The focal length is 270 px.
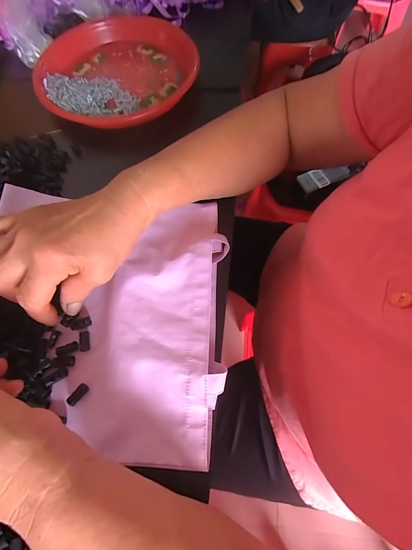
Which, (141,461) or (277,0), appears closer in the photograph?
(141,461)

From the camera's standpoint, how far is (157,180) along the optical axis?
0.238 meters

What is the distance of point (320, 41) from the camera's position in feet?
3.057

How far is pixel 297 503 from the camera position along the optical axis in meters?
0.394

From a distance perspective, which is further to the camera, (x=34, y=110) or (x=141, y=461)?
(x=34, y=110)

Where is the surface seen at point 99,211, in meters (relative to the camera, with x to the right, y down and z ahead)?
(-0.086, -0.051, 0.218)

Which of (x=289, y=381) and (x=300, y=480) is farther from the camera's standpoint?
(x=300, y=480)

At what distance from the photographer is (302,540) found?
2.648ft

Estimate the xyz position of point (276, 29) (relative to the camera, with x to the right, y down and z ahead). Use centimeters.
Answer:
(23.8, -82.4, 87.6)

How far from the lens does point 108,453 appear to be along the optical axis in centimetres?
22.9

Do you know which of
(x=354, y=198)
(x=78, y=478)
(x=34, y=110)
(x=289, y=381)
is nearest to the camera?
(x=78, y=478)

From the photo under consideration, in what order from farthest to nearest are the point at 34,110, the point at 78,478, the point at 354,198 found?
the point at 34,110 > the point at 354,198 > the point at 78,478

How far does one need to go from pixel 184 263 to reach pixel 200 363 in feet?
0.317

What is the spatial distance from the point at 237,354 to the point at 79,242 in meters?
0.866

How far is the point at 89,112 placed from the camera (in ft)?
1.216

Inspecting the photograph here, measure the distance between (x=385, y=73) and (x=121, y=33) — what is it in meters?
0.442

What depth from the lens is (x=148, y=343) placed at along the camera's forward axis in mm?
251

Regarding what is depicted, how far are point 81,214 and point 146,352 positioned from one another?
12.9 centimetres

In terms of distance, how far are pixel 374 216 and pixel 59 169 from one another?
0.364 m

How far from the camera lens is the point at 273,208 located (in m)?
0.654

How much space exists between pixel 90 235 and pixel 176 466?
19.3cm

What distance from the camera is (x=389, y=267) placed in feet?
0.622

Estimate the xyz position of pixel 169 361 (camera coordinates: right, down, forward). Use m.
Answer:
(-0.031, 0.075, 0.240)
